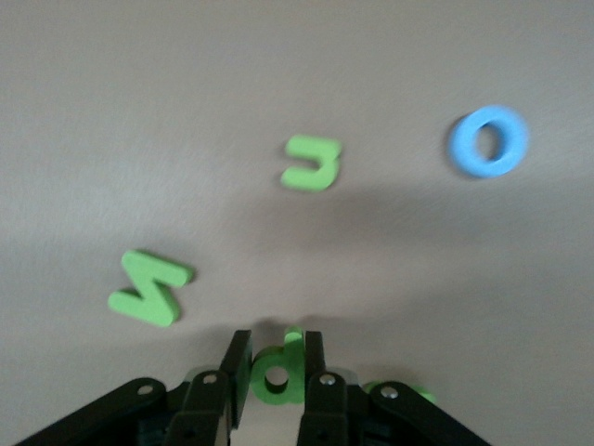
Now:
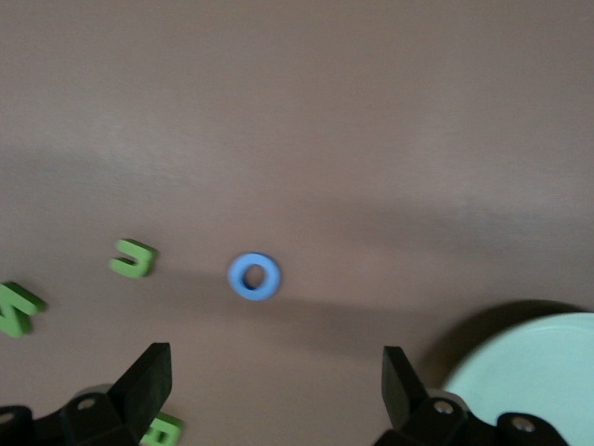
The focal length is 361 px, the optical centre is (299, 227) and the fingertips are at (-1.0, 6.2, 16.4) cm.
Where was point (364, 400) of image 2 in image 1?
out of view
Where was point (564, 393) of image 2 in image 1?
out of view
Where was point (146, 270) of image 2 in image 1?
[337, 173]
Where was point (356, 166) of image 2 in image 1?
out of view
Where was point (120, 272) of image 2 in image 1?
[302, 186]
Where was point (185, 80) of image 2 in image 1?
out of view
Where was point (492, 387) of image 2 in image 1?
out of view
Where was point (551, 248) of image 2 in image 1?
out of view
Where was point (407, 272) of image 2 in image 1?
out of view
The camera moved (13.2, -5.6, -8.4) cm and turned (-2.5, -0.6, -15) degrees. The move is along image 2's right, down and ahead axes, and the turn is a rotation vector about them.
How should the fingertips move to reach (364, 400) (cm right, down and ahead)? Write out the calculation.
Same point in image 1: out of view, so can't triangulate
Depth by eye ≈ 26.2 cm
Right of the camera = (x - centre x) · depth / focal length = (364 - 299) · 26.2 / 361 = 4.7 cm
Down from the camera = (y - centre y) · depth / focal length = (400 - 227) · 26.2 / 361 = 12.6 cm
From the fingertips = (right, down, depth) - fingertips = (4.7, 12.6, 26.2) - (-1.0, 6.2, 16.4) = (5.7, 6.4, 9.8) cm
Would closing now pinch that exact spot? no
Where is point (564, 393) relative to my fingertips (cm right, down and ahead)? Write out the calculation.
Same point in image 1: out of view, so can't triangulate
Depth by eye ≈ 25.6 cm
Right of the camera ≈ 19.0 cm
Down from the camera ≈ 11.9 cm
From the fingertips = (right, down, depth) - fingertips = (19.0, 11.9, 25.6) - (-1.0, 6.2, 16.4) = (20.0, 5.7, 9.2) cm
Would closing now pinch that exact spot? no
